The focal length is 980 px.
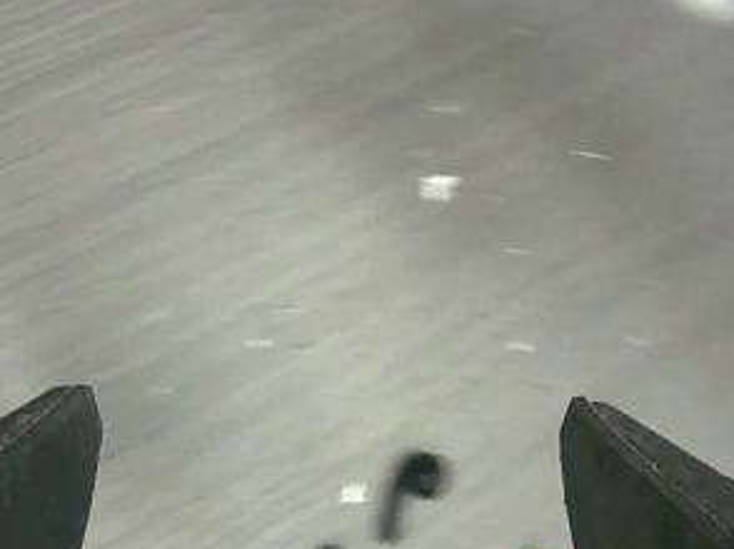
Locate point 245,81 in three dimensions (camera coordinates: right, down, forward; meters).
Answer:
(-0.039, -0.061, 0.312)

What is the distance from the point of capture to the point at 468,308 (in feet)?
1.11

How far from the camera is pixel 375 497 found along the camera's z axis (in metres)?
0.32

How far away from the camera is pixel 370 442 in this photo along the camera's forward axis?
320 millimetres

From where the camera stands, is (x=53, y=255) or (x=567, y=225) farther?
(x=567, y=225)

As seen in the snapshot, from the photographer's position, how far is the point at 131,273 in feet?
0.96

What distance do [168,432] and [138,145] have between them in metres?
0.09

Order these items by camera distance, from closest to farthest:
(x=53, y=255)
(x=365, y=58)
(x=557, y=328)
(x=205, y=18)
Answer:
(x=53, y=255)
(x=205, y=18)
(x=365, y=58)
(x=557, y=328)

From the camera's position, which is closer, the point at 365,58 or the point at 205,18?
the point at 205,18

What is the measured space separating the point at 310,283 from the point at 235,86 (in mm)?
67

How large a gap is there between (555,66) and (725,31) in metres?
0.08

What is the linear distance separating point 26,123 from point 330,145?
9.6cm

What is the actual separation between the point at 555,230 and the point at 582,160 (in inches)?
1.15

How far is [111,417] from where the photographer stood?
287 mm

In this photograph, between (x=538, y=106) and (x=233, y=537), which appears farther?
(x=538, y=106)

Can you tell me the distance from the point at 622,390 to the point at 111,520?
189mm

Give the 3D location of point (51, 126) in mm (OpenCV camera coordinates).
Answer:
(-93, -44, 287)

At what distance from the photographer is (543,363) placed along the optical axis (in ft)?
1.14

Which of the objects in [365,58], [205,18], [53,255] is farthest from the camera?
[365,58]

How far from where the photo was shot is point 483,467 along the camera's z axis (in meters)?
0.34

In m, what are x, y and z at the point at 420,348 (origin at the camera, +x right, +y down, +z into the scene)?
(0.018, 0.025, 0.330)

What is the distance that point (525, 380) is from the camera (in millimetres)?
345

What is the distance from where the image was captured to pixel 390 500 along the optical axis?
1.050ft
